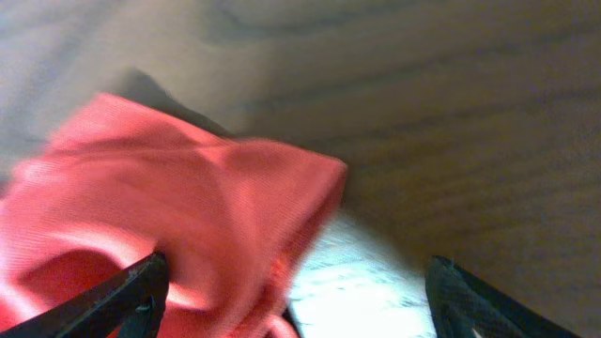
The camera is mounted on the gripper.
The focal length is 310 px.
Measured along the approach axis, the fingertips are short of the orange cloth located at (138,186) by 2 cm.
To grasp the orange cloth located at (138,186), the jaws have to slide left.
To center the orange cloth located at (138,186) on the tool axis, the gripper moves 6 cm to the left and 2 cm up.
